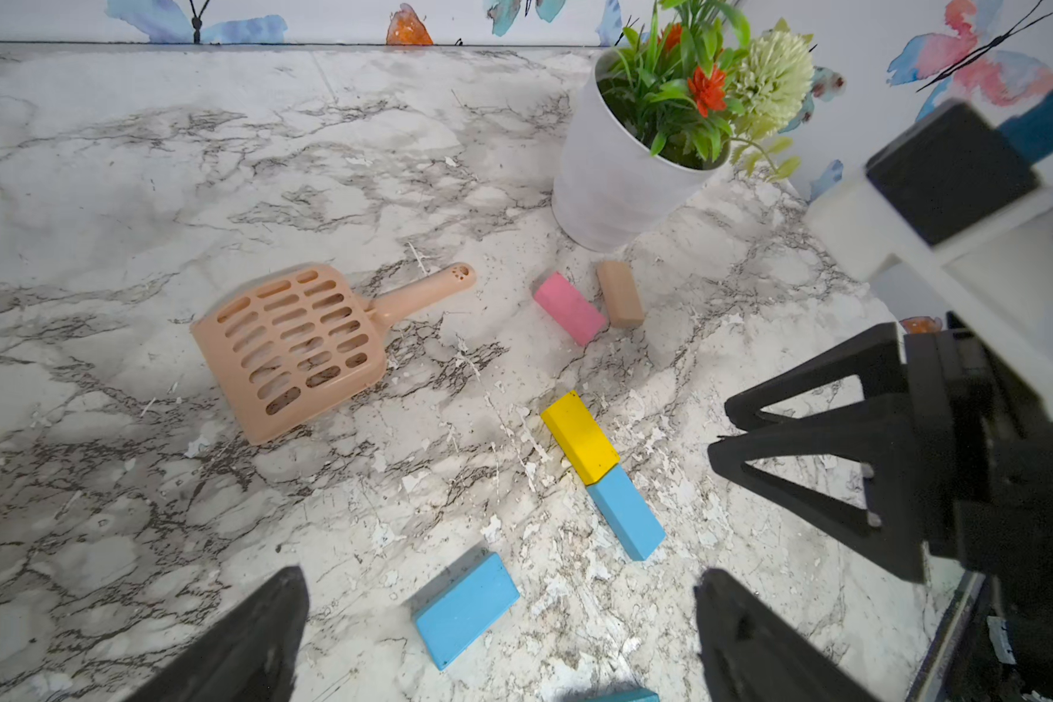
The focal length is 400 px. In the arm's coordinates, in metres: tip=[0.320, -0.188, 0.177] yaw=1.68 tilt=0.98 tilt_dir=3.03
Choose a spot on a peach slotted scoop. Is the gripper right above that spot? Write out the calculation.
Peach slotted scoop: pixel (290, 343)
Where the gripper would land: (409, 580)
Error right in the picture ≈ -0.089 m
Error up in the picture ≈ 0.121 m
Picture right, in the arm's axes = (cos(yaw), sin(yaw)) = (cos(1.68), sin(1.68)) = (-0.109, 0.994)
Picture up, in the arm's axes = (-sin(yaw), cos(yaw)) = (-0.994, -0.109)
Move = error right × picture right + error up × picture up = -0.089 × (-0.109, 0.994) + 0.121 × (-0.994, -0.109) = (-0.111, -0.102) m
Goal = tip + move = (0.320, -0.188) + (-0.111, -0.102) = (0.209, -0.290) m
Distance to move = √((-0.111)² + (-0.102)²) = 0.151 m
Lined up (within 0.02 m)? 0.151 ≥ 0.02, so no
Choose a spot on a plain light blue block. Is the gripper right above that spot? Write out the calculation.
Plain light blue block: pixel (478, 598)
Where the gripper would land: (409, 580)
Error right in the picture ≈ 0.038 m
Error up in the picture ≈ -0.008 m
Picture right, in the arm's axes = (cos(yaw), sin(yaw)) = (cos(1.68), sin(1.68)) = (-0.109, 0.994)
Picture up, in the arm's axes = (-sin(yaw), cos(yaw)) = (-0.994, -0.109)
Move = error right × picture right + error up × picture up = 0.038 × (-0.109, 0.994) + (-0.008) × (-0.994, -0.109) = (0.004, 0.039) m
Goal = tip + move = (0.320, -0.188) + (0.004, 0.039) = (0.324, -0.149) m
Distance to move = √(0.004² + 0.039²) = 0.039 m
Lined up (within 0.02 m)? 0.039 ≥ 0.02, so no
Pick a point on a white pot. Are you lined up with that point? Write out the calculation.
White pot: pixel (619, 189)
Where the gripper would land: (409, 580)
Error right in the picture ≈ 0.129 m
Error up in the picture ≈ 0.260 m
Picture right, in the arm's axes = (cos(yaw), sin(yaw)) = (cos(1.68), sin(1.68)) = (-0.109, 0.994)
Picture up, in the arm's axes = (-sin(yaw), cos(yaw)) = (-0.994, -0.109)
Move = error right × picture right + error up × picture up = 0.129 × (-0.109, 0.994) + 0.260 × (-0.994, -0.109) = (-0.273, 0.100) m
Goal = tip + move = (0.320, -0.188) + (-0.273, 0.100) = (0.047, -0.088) m
Distance to move = √((-0.273)² + 0.100²) = 0.291 m
Lined up (within 0.02 m)? 0.291 ≥ 0.02, so no
